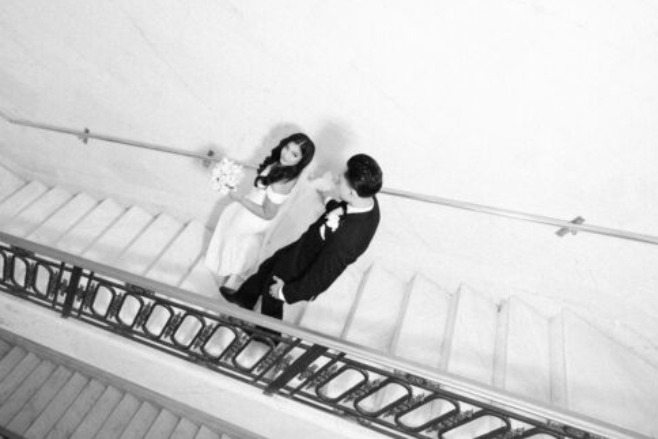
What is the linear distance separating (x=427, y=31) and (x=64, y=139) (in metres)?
4.32

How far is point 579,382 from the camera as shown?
13.1 feet

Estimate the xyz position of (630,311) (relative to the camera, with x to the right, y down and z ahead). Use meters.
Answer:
(2.44, 0.73, 4.07)

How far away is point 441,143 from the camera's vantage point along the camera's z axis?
3669mm

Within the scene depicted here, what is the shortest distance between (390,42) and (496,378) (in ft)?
8.95

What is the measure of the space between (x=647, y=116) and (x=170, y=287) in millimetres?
3271

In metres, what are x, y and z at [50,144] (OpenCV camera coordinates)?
(-3.35, -0.90, 5.40)

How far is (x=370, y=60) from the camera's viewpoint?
3.43 metres

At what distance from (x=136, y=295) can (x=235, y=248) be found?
2.81 feet

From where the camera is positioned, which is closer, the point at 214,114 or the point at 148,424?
the point at 214,114

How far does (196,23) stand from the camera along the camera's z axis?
146 inches

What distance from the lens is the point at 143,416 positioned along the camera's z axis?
8024 mm

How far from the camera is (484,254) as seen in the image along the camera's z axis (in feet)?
14.1

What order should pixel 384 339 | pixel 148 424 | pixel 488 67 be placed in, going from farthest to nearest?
pixel 148 424, pixel 384 339, pixel 488 67

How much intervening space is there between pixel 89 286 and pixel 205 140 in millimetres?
1668

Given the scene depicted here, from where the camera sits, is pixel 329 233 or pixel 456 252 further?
pixel 456 252

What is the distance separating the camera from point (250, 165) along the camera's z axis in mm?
4337

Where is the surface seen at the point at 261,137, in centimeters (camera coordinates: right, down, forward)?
(-62, -75, 419)

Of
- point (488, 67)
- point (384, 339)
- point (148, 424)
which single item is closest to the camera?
point (488, 67)

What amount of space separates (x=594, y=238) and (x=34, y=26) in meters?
5.42

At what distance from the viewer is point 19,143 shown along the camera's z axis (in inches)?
220

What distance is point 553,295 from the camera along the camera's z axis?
4350 mm

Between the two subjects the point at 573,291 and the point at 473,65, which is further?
the point at 573,291
